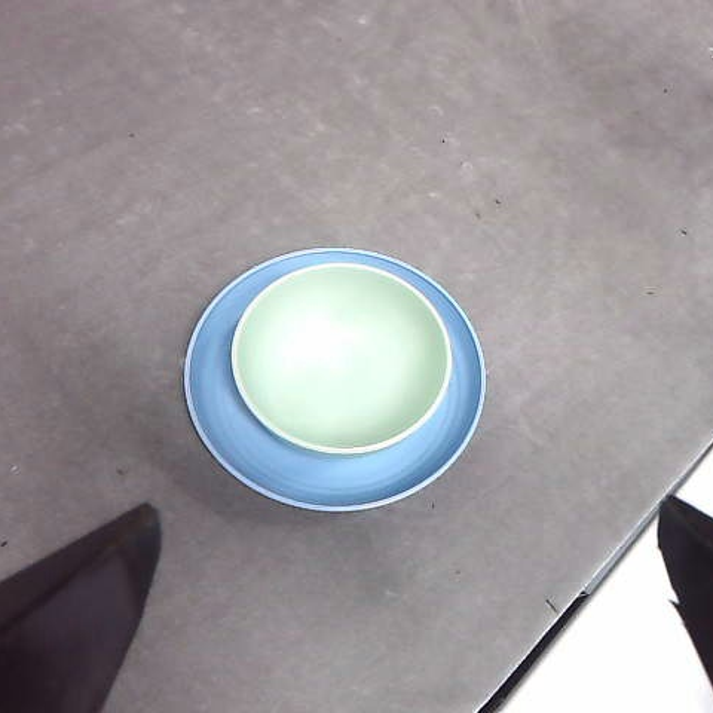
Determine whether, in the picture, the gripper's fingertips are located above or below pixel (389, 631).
Above
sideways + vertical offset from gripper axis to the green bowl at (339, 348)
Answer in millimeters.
left 53, down 90
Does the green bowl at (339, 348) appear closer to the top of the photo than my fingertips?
Yes
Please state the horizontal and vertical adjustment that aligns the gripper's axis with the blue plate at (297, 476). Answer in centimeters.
left 7.3, down 14.7
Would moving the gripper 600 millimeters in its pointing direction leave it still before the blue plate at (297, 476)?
No
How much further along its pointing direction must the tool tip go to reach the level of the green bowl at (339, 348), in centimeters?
34.3
